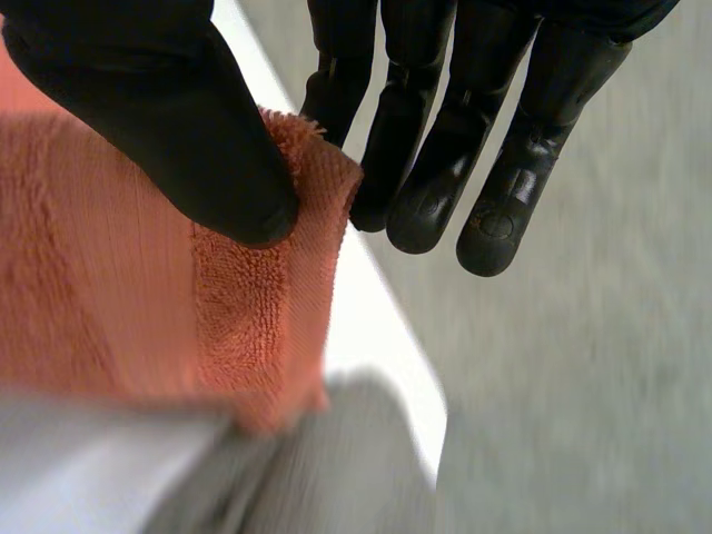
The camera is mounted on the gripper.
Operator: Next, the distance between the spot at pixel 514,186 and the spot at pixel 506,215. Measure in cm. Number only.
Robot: 0.8
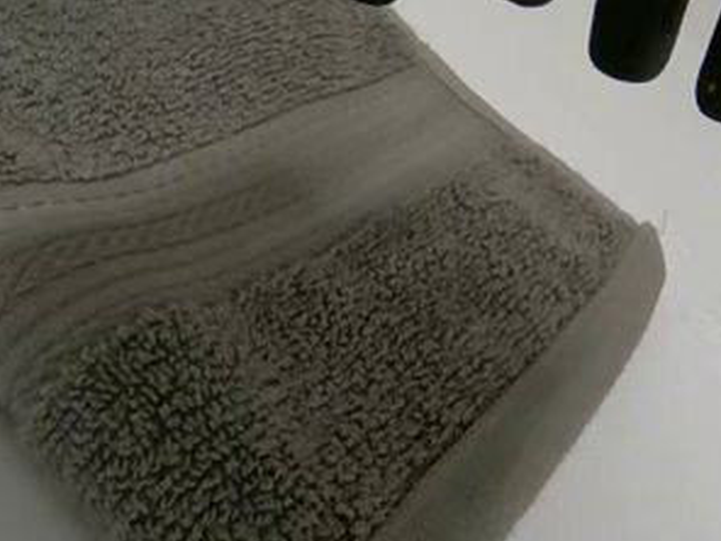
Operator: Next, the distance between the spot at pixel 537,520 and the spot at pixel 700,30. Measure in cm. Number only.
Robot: 38.1
